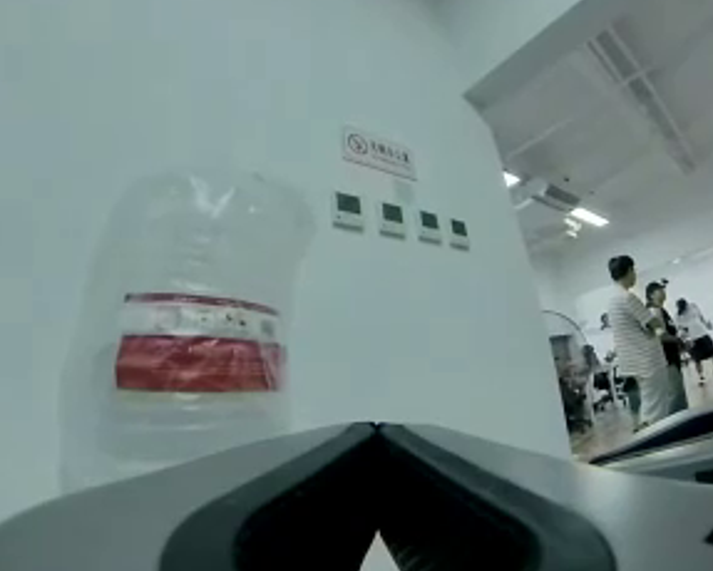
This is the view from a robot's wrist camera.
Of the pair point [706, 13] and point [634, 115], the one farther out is point [634, 115].
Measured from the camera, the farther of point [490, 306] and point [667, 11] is point [667, 11].
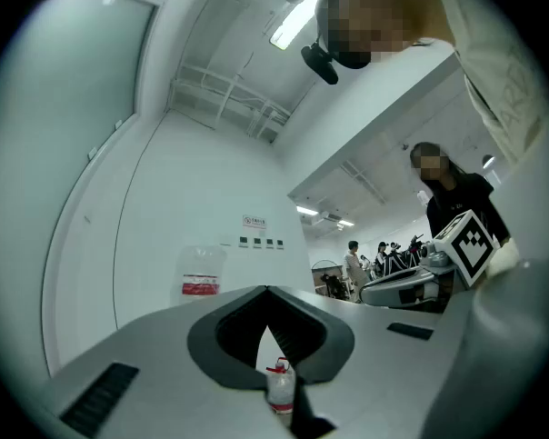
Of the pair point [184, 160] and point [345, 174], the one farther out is point [345, 174].
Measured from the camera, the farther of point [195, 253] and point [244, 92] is point [244, 92].
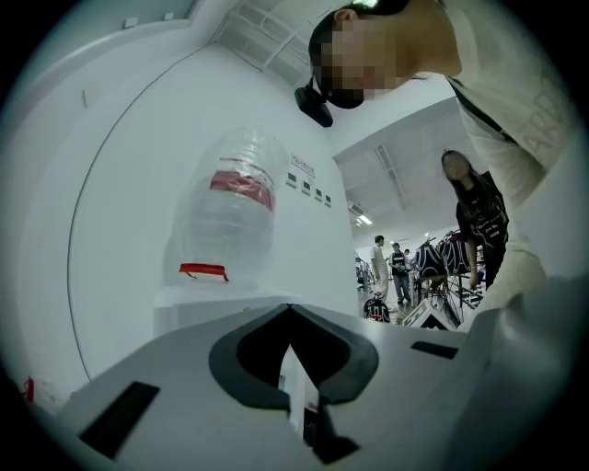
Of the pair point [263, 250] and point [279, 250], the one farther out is point [279, 250].
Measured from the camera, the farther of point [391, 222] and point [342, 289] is point [391, 222].
